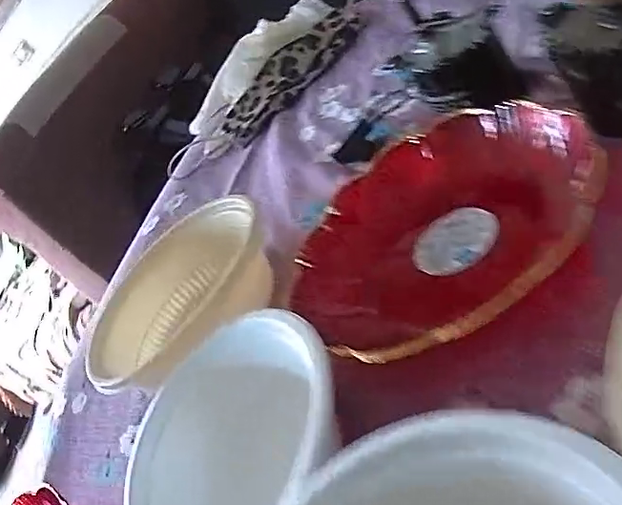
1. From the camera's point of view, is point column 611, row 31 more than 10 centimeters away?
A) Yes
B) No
A) Yes
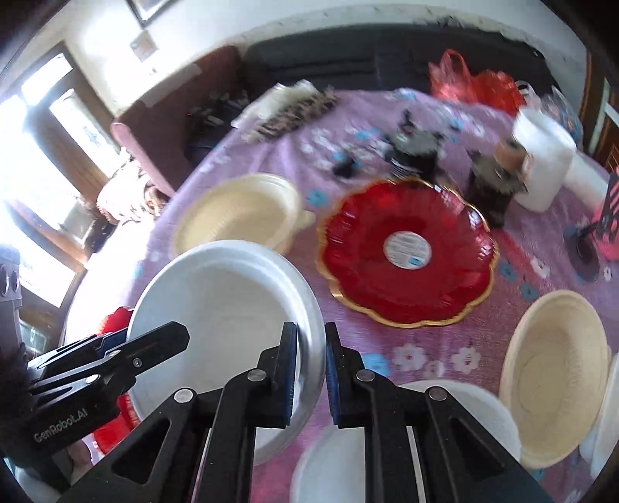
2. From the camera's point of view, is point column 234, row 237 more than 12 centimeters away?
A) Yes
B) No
A) Yes
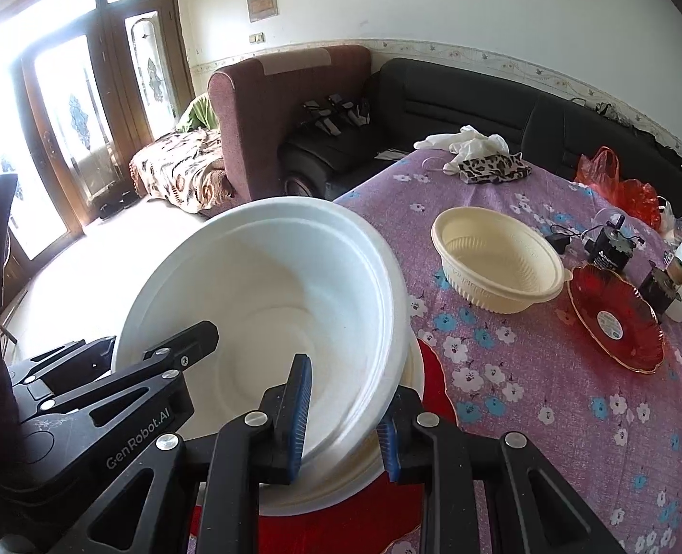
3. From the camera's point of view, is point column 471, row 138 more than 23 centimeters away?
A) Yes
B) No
A) Yes
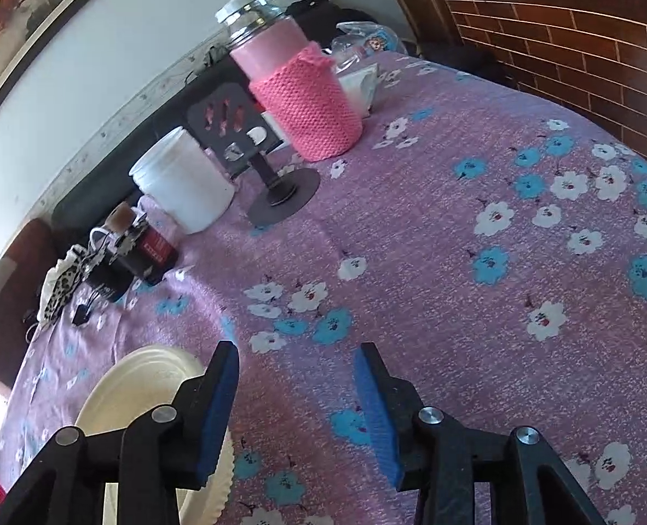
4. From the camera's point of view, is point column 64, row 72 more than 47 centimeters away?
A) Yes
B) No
A) Yes
